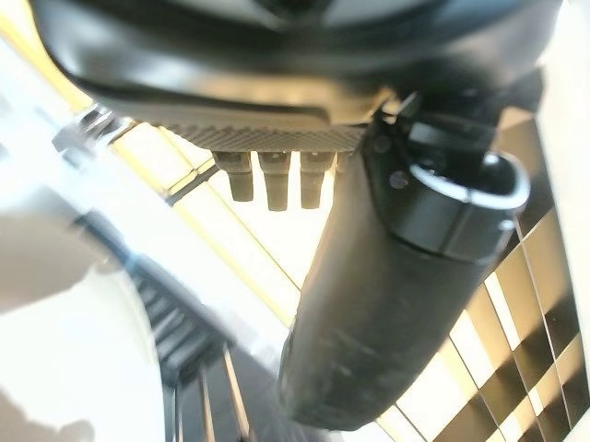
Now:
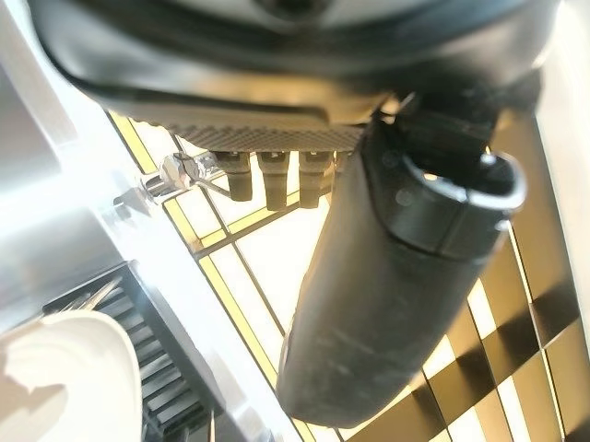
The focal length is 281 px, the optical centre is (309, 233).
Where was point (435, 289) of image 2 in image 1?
on the gripper
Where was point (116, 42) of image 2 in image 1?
on the gripper
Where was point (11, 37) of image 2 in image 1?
out of view
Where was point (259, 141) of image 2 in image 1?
on the gripper
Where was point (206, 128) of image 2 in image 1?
on the gripper
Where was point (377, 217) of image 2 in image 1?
on the gripper
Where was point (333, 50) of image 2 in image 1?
on the gripper
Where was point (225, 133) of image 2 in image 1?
on the gripper
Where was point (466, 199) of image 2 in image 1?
on the gripper
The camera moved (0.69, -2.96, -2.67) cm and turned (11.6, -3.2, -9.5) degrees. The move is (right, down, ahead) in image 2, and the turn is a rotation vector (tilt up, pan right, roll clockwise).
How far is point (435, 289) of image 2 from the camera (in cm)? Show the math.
In image 1: it moves with the camera, so can't triangulate
Depth ≈ 5.8 cm
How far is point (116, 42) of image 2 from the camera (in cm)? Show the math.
In image 1: it moves with the camera, so can't triangulate
Depth ≈ 4.5 cm
